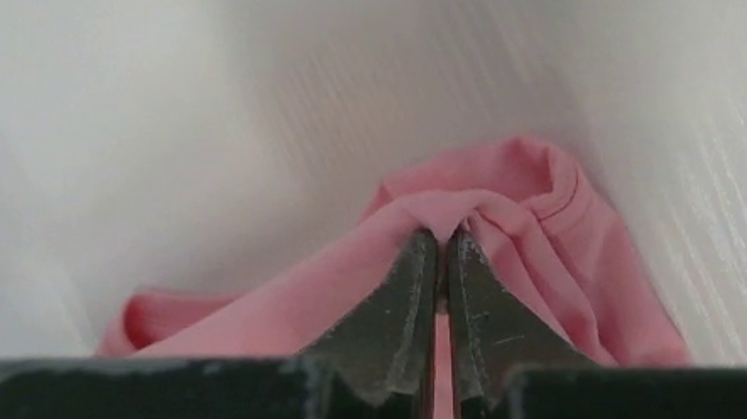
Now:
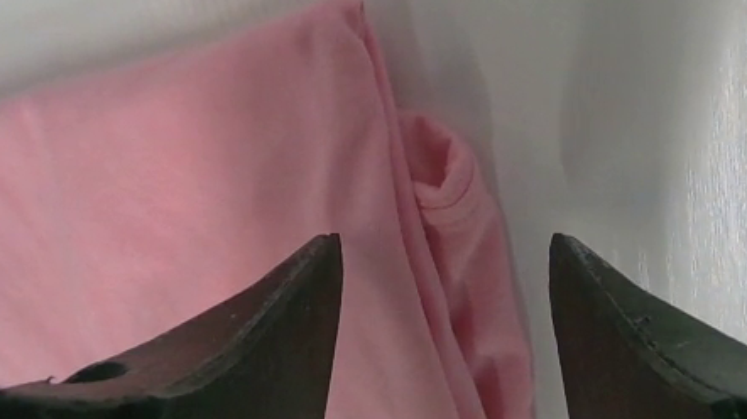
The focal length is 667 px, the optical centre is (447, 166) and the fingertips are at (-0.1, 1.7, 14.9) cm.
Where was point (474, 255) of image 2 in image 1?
[601, 257]
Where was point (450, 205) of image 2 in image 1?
[564, 207]
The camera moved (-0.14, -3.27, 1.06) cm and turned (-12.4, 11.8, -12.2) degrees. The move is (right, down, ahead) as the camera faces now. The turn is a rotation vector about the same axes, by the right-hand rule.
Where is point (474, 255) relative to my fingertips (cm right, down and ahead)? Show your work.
Match in image 1: (601, 257)
Lens distortion: small
With the camera's turn undone = (601, 257) rotated by (12.4, -11.8, 12.2) degrees = (454, 127)
Disparity in y = 127 - 255 = -128 px
Pixels from centre = 127 - 166 = -39 px
Depth = (focal length * move down - pixels from centre * move ahead) / disparity = (667 * (-3.27) - (-39) * 1.06) / (-128) = (-2181.09 - (-41.34)) / (-128) = -2139.75 / (-128) = 16.7 cm
Right of the camera = (x - centre x) * depth / focal length = (474 - 447) * 16.7 / 667 = 0.7 cm
Down from the camera = (y - centre y) * depth / focal length = (255 - 166) * 16.7 / 667 = 2.2 cm
Offset = (right, down, depth) - fingertips = (0.7, 2.2, 16.7) - (-0.1, 1.7, 14.9) = (0.8, 0.5, 1.8) cm
Is that point where the fingertips would close? maybe
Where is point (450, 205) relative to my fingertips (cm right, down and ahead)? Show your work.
Match in image 1: (564, 207)
Lens distortion: small
With the camera's turn undone = (564, 207) rotated by (12.4, -11.8, 12.2) degrees = (430, 72)
Disparity in y = 72 - 205 = -133 px
Pixels from centre = 72 - 166 = -94 px
Depth = (focal length * move down - pixels from centre * move ahead) / disparity = (667 * (-3.27) - (-94) * 1.06) / (-133) = (-2181.09 - (-99.64)) / (-133) = -2081.45 / (-133) = 15.6 cm
Right of the camera = (x - centre x) * depth / focal length = (450 - 447) * 15.6 / 667 = 0.1 cm
Down from the camera = (y - centre y) * depth / focal length = (205 - 166) * 15.6 / 667 = 0.9 cm
Offset = (right, down, depth) - fingertips = (0.1, 0.9, 15.6) - (-0.1, 1.7, 14.9) = (0.2, -0.8, 0.7) cm
Is that point where the fingertips would close? maybe
